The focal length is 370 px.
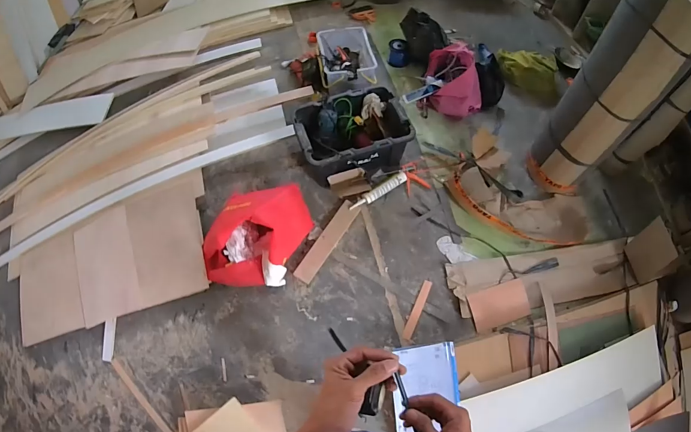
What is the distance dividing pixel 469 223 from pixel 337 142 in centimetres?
65.6

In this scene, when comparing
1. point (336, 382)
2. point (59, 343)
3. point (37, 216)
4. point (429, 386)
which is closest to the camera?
point (336, 382)

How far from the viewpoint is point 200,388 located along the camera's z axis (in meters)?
1.284

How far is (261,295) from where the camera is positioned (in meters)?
1.444

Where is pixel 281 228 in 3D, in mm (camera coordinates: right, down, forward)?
(-236, 45, 1352)

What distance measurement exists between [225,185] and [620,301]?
6.249ft

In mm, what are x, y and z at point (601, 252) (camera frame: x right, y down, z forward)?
(1218, 115, 1451)

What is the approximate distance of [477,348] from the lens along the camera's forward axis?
1286 mm

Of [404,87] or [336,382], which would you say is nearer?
[336,382]

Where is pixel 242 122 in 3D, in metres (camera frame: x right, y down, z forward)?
(-0.486, -0.468, 1.717)

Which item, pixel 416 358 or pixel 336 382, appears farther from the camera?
pixel 416 358

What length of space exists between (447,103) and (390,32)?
0.765 meters

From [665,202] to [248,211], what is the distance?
2.248 meters

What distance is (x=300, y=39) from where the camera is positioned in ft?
6.565

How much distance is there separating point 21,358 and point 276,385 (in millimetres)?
1425

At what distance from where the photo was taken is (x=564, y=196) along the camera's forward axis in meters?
1.602

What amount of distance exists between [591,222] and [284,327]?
1.500 metres

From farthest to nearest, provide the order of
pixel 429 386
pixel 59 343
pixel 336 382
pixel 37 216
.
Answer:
pixel 37 216 > pixel 59 343 > pixel 429 386 > pixel 336 382

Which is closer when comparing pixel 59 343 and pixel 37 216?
pixel 59 343

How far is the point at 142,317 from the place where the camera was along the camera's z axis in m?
1.407

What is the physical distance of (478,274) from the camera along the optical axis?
1.467 m

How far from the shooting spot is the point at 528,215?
5.122ft

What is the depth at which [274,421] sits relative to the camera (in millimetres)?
1215
